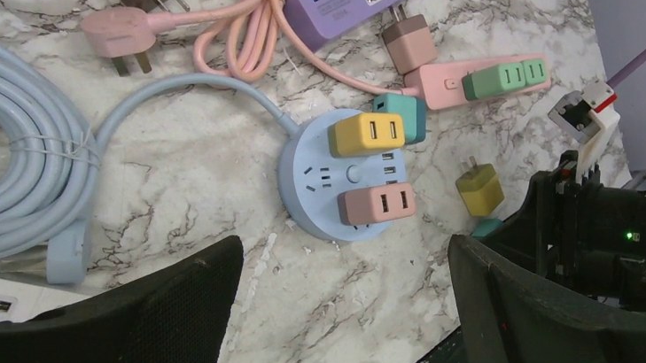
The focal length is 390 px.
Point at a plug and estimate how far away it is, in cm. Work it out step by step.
Position in the image: (408, 39)
Edge pixels: (386, 45), (428, 27)
Size in pixels = sqrt((428 - 386)**2 + (45 - 27)**2) = 46 px
Real size ~ 4.4 cm
Distance = focal length * real size / size in pixels = 390 * 4.4 / 46 = 37.3 cm
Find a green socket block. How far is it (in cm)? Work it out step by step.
Position in the image: (497, 80)
Edge pixels: (463, 88), (523, 73)
Size in pixels = sqrt((523 - 463)**2 + (88 - 73)**2) = 62 px
Real size ~ 5.8 cm
Distance = focal length * real size / size in pixels = 390 * 5.8 / 62 = 36.5 cm
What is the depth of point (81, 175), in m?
0.21
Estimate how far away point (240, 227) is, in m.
0.29
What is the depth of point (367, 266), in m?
0.35
